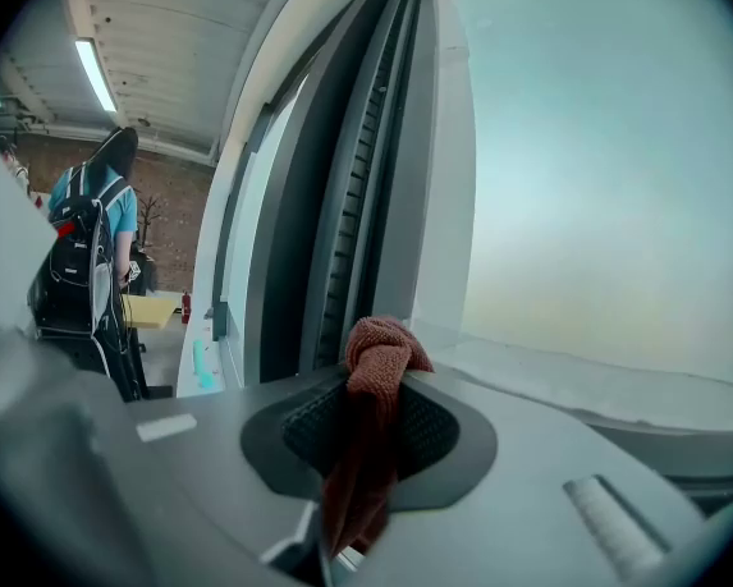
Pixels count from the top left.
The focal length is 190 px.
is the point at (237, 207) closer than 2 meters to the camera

yes

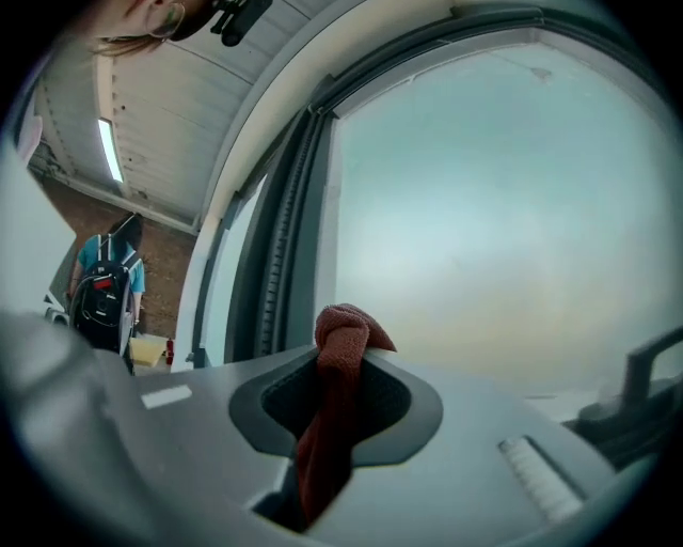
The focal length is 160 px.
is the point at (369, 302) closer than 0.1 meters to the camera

no

